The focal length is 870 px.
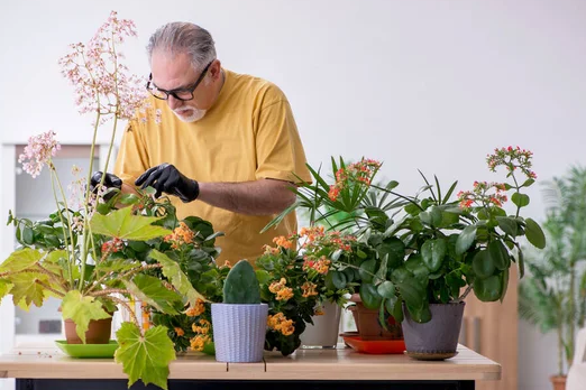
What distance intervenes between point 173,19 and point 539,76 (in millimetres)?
2609

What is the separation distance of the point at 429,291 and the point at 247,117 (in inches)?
40.3

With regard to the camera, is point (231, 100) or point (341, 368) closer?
point (341, 368)

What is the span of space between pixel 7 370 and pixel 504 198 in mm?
945

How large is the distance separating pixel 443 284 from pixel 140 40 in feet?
15.3

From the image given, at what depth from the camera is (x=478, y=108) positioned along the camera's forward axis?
606 cm

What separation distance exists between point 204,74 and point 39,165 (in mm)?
856

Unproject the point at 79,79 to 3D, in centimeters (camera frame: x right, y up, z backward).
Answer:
(-39, 21, -157)

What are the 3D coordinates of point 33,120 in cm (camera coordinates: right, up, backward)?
(-178, 51, -592)

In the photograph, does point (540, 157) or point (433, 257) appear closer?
point (433, 257)

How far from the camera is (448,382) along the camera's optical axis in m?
1.53

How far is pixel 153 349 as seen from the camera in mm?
1474

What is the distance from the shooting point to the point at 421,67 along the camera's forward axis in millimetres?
6045

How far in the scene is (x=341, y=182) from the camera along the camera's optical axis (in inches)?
69.4

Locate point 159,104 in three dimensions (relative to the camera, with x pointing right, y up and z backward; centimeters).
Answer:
(-39, 26, -253)

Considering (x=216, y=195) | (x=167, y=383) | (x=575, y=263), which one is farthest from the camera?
(x=575, y=263)

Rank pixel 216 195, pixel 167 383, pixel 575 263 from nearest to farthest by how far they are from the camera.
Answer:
1. pixel 167 383
2. pixel 216 195
3. pixel 575 263

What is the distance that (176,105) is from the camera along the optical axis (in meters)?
2.36

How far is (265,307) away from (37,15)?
4970 millimetres

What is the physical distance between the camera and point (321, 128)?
19.6 ft

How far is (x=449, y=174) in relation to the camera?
601cm

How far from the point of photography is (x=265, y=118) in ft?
8.05
